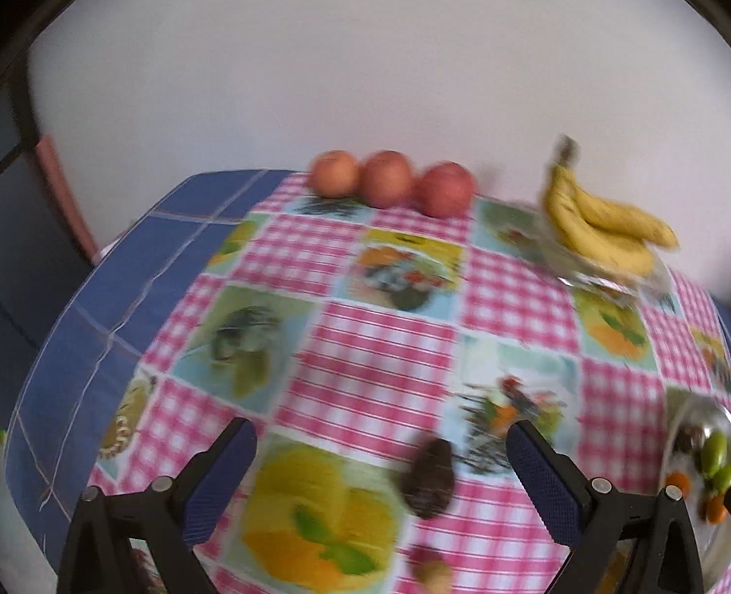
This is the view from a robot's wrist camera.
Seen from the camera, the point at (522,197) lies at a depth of 40.0 centimeters.
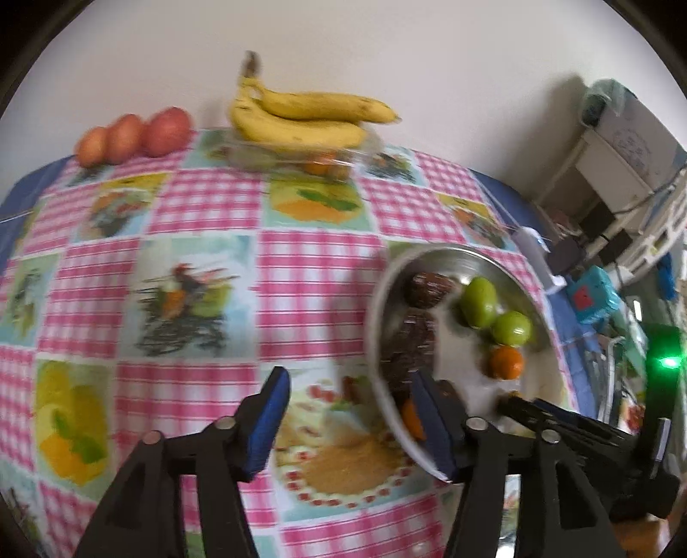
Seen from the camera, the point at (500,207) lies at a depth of 41.5 centimeters.
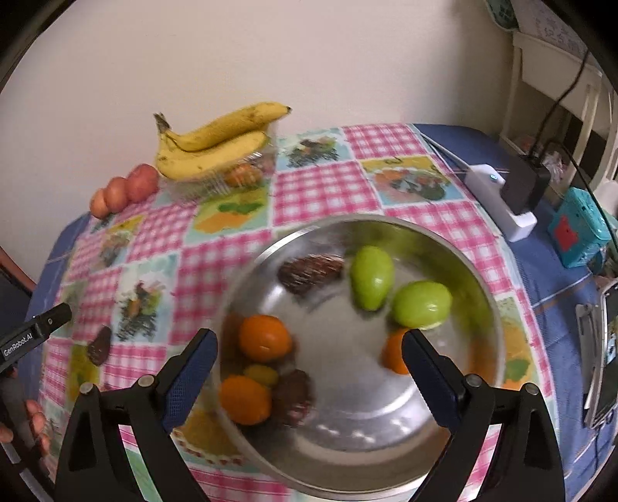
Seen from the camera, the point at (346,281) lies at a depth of 22.2 centimeters.
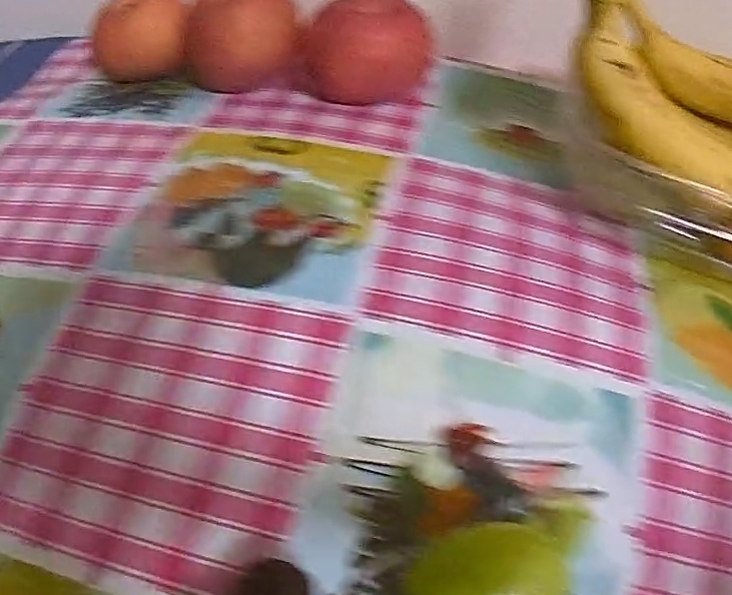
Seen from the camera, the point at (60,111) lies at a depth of 37.2 centimeters.
